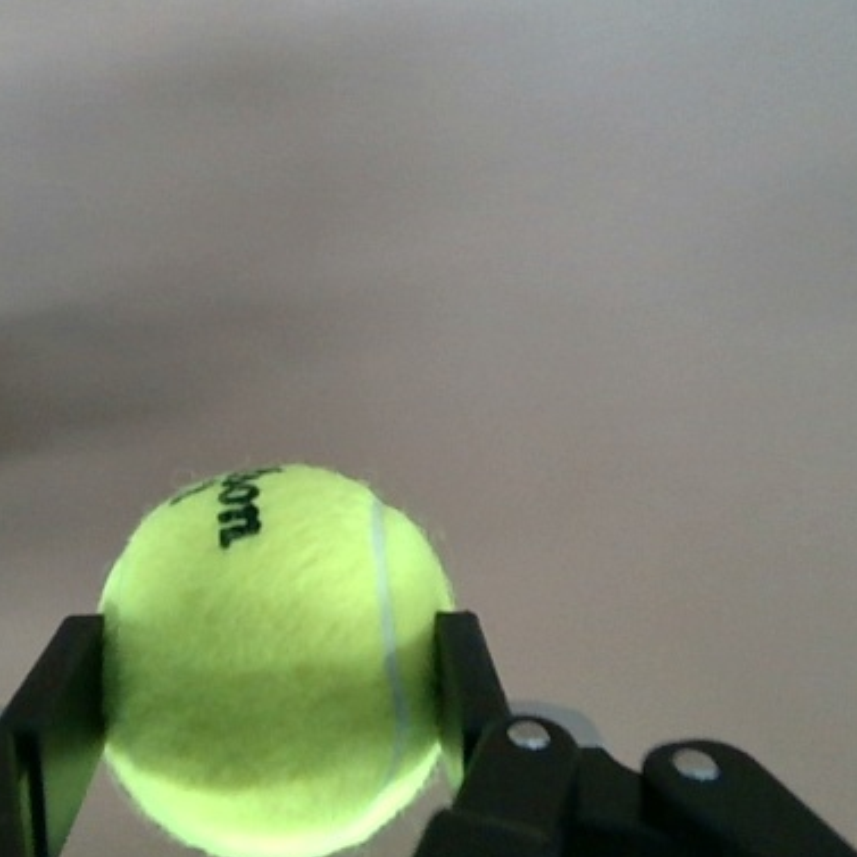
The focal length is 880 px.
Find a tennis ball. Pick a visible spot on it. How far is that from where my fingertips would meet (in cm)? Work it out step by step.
Where the fingertips would meet: pixel (270, 649), depth ~ 16.4 cm
Tennis ball: pixel (269, 603), depth ~ 13.9 cm
Forward = object depth - fingertip depth = 13.9 - 16.4 = -2.5 cm
Right of the fingertips ~ 0.2 cm
Down from the fingertips ~ -1.6 cm
Distance = sqrt(forward**2 + right**2 + down**2) = sqrt((-2.5)**2 + 0.2**2 + (-1.6)**2) = 3.0 cm
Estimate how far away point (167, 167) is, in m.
0.405
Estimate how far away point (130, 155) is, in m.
0.404
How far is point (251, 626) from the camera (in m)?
0.137
